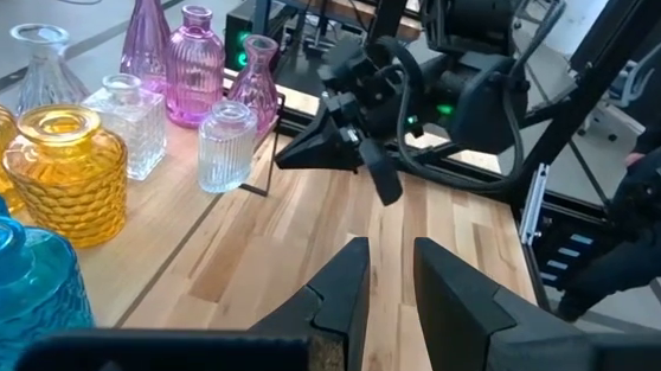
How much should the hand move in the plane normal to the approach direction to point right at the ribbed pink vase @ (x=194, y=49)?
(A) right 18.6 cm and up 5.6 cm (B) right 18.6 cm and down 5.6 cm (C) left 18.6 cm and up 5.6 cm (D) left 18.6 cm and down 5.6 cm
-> C
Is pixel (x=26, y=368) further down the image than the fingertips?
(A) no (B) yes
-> B
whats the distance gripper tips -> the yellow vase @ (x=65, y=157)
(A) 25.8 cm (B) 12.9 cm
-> A
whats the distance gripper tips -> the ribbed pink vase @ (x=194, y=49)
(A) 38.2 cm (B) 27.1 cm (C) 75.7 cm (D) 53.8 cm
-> A
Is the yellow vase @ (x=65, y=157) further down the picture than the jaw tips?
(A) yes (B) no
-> B
